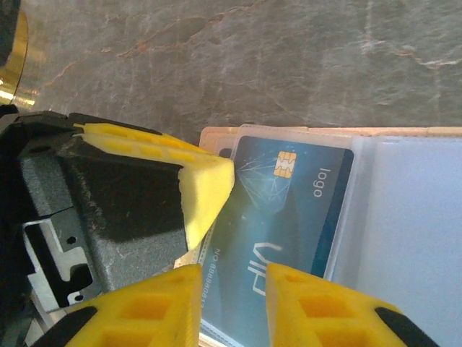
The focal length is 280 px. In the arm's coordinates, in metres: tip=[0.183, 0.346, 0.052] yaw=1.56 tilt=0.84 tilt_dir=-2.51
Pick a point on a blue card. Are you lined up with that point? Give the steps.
Blue card: pixel (289, 210)
Where the gripper would land, going straight down: (273, 266)
Error right in the picture: about 0.009 m
Error up in the picture: about 0.023 m
Picture right, in the arm's axes = (cos(yaw), sin(yaw)) = (cos(1.56), sin(1.56)) = (0.011, 1.000)
Picture up, in the arm's axes = (-sin(yaw), cos(yaw)) = (-1.000, 0.011)
Move = error right * picture right + error up * picture up = 0.009 * (0.011, 1.000) + 0.023 * (-1.000, 0.011) = (-0.023, 0.009) m
New position = tip + move = (0.183, 0.346) + (-0.023, 0.009) = (0.160, 0.355) m
Length of the move = sqrt((-0.023)^2 + 0.009^2) = 0.025 m
Lined up (within 0.02 m)? 0.025 >= 0.02, so no
